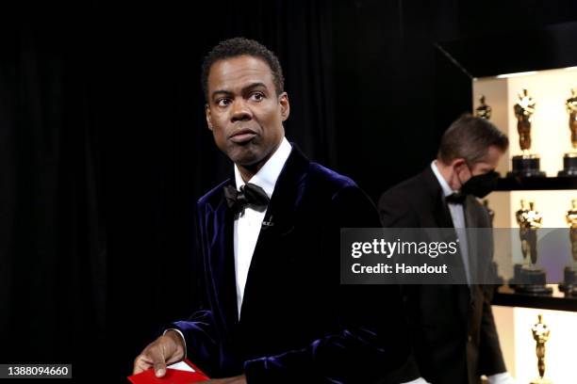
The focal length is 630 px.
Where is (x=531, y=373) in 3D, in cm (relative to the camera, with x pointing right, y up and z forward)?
(112, -84, 292)

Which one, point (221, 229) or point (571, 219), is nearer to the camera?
point (221, 229)

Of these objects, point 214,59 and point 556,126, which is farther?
point 556,126

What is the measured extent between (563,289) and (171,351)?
196cm

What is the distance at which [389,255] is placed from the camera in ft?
5.36

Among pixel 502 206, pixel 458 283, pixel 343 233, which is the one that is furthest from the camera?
pixel 502 206

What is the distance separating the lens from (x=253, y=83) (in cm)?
123

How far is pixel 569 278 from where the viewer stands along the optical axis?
8.68ft

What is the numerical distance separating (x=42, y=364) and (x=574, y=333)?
2.29 meters

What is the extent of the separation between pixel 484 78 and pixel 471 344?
4.05 ft

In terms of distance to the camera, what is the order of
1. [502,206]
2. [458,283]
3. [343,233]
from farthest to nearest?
1. [502,206]
2. [458,283]
3. [343,233]

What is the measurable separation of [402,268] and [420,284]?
26.9 inches

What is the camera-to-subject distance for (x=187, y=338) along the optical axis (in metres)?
1.37

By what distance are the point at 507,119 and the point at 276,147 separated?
1956mm

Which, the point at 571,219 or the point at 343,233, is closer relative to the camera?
the point at 343,233

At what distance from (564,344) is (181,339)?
6.91ft

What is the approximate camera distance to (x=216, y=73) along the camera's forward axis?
1.26 metres

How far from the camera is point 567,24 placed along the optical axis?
8.80 ft

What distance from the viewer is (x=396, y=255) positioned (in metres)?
1.74

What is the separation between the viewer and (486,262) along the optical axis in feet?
9.12

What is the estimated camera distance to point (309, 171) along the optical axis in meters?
1.29

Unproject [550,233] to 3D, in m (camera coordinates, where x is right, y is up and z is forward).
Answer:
(1.16, -0.19, 2.80)

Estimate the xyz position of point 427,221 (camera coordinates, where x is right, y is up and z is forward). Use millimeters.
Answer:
(556, -119, 2521)
